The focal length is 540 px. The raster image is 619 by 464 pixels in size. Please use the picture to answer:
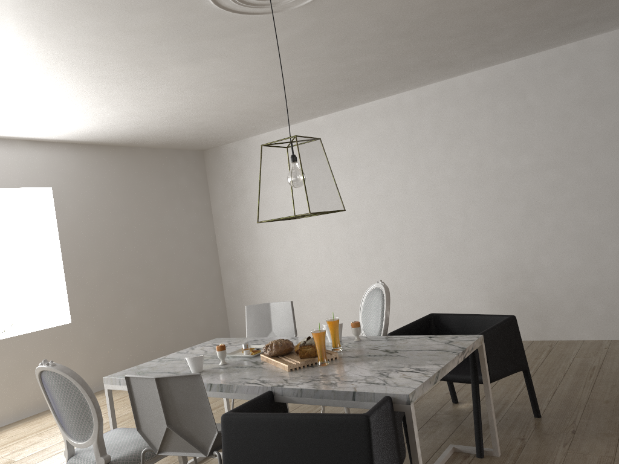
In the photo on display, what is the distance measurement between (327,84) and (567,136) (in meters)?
1.98

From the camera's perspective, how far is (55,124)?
14.5 feet

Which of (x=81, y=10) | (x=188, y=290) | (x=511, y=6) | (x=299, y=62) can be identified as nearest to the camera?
(x=81, y=10)

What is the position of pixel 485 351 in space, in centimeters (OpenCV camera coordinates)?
(87, 59, 266)

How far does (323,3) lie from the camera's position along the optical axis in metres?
2.83

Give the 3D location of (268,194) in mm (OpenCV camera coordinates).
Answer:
(-462, -421, 6066)

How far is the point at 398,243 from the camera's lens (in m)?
5.21

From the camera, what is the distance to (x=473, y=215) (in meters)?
4.78

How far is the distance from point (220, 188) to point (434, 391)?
378 cm

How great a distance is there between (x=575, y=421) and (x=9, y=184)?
15.1ft

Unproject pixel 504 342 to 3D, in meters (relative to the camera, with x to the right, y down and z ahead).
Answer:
(1.01, 0.57, 2.78)

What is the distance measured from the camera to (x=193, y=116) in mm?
4823

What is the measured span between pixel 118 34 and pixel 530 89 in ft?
10.7

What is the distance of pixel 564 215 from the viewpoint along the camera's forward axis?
4361 mm

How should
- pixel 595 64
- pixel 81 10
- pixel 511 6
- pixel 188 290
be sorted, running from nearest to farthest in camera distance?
pixel 81 10
pixel 511 6
pixel 595 64
pixel 188 290

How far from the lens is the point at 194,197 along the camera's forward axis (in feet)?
20.9

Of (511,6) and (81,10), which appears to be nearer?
(81,10)

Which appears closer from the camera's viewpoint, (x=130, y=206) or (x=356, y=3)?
(x=356, y=3)

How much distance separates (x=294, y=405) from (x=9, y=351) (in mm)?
2492

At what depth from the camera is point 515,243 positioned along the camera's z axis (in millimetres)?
4598

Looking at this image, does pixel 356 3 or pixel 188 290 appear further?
pixel 188 290

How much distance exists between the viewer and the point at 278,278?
239 inches

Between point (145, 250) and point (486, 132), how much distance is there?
142 inches
